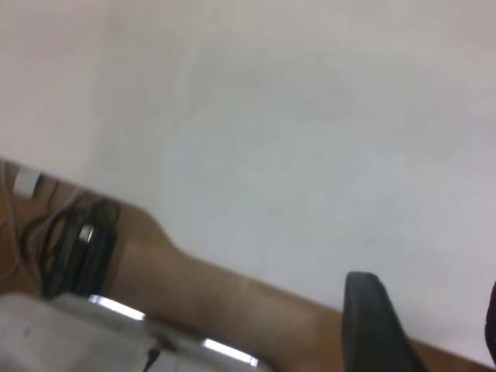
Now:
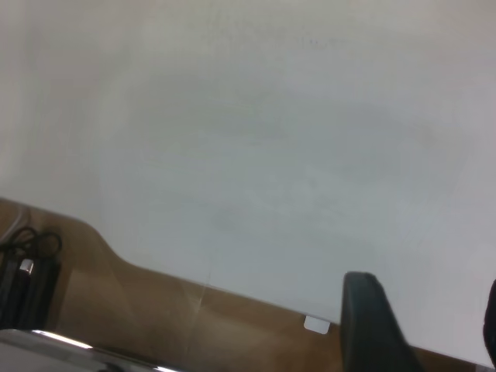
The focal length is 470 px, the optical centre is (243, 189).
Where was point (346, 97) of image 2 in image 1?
[418, 92]
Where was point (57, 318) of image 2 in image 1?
[113, 283]
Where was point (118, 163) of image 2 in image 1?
[179, 153]
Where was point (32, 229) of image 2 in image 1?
[92, 196]
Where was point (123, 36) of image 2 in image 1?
[188, 22]
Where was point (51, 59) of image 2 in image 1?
[117, 45]
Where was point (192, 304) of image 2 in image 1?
[241, 281]
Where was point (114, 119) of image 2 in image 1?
[176, 108]
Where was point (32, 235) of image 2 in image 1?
[92, 202]
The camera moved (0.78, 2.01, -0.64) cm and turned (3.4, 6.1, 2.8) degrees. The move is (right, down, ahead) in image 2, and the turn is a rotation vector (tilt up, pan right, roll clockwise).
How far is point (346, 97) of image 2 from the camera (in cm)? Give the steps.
In image 1: (418, 92)
Lens distortion: small
Corrected for the turn = (418, 92) rotated by (-3.4, -6.1, -2.8) degrees = (357, 117)
Disparity in y = 117 - 97 = 20 px
Pixels from centre = 117 - 189 = -72 px
Depth = (focal length × move down - pixels from centre × move ahead) / disparity = (470 × 2.01 - (-72) × (-0.64)) / 20 = (944.7 - 46.08) / 20 = 898.62 / 20 = 44.9 cm
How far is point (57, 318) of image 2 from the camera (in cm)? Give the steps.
In image 1: (113, 283)
Lens distortion: small
Corrected for the turn = (113, 283) rotated by (-3.4, -6.1, -2.8) degrees = (61, 324)
Disparity in y = 324 - 318 = 6 px, too small to triangulate
Depth ≈ 133.1 cm
